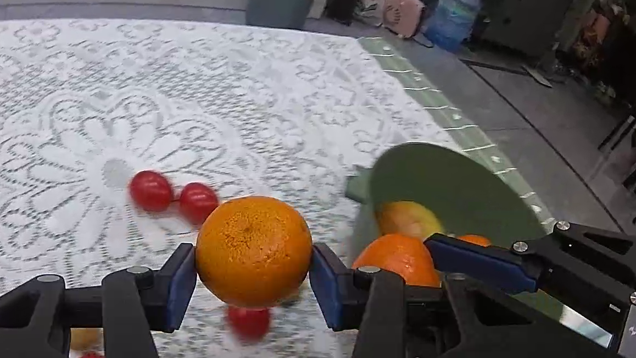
In Hebrew reading order, which of the big yellow-green fruit located at (412,219) or the big round orange located at (253,243) would be read last? -> The big round orange
Suppose the big yellow-green fruit located at (412,219) stays put and the big round orange located at (253,243) is blown away from it. Would the big round orange located at (253,243) drift to the right in the photo? -> No
For which would a laser rangefinder at the camera measure a shorter light flight time: the big round orange located at (253,243) or the big yellow-green fruit located at (412,219)? -> The big round orange
